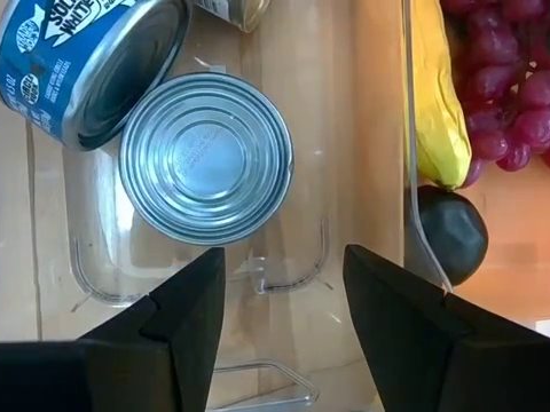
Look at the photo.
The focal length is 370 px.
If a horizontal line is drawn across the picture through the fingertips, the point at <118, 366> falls below it.
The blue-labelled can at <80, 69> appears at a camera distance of 123 millimeters.
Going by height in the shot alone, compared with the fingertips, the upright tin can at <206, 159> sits higher.
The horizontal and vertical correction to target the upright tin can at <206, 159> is 34 millimeters left and 13 millimeters up.
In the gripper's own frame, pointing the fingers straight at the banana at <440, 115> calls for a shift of 80 millimeters right and 33 millimeters up.
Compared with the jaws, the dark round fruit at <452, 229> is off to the right.
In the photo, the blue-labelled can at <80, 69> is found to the left of the gripper.
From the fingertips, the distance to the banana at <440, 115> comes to 126 millimeters.
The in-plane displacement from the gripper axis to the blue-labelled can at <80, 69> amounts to 69 millimeters left and 55 millimeters up.
